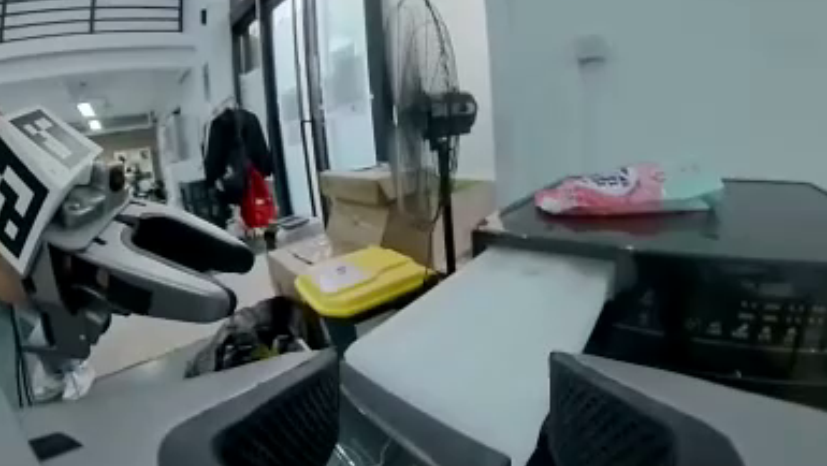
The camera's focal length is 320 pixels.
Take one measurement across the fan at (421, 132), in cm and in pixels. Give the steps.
True span ≈ 25.8 cm
Edge pixels: (393, 133), (466, 132)
Apparent span = √((466 − 393)² + (133 − 132)²) = 73 px
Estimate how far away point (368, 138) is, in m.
2.135
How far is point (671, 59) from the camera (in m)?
0.802
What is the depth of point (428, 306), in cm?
34.6
